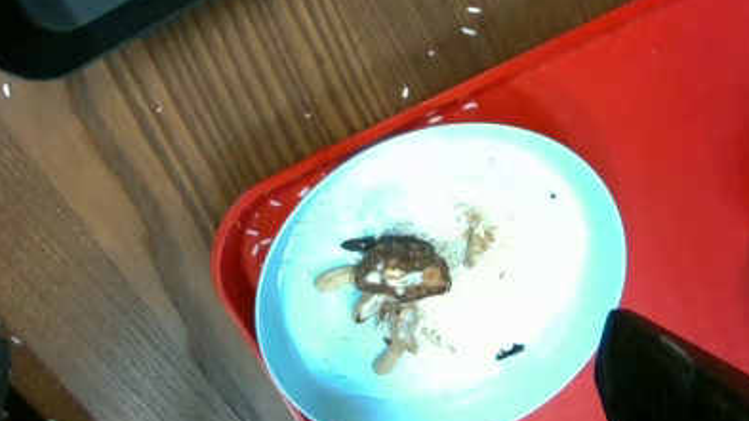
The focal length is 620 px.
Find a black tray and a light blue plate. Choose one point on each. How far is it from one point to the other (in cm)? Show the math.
Black tray: pixel (37, 37), depth: about 24.7 cm
Light blue plate: pixel (488, 166), depth: about 29.4 cm
Offset in the image plane: about 20.2 cm
Depth offset = 29.4 - 24.7 = 4.7 cm
Straight-line distance = sqrt(offset in the image plane^2 + depth offset^2) = sqrt(20.2^2 + 4.7^2) = 20.7 cm
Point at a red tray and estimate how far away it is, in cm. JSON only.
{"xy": [696, 86], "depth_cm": 30.3}
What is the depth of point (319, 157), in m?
0.284
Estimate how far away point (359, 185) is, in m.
0.288
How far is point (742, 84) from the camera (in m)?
0.306
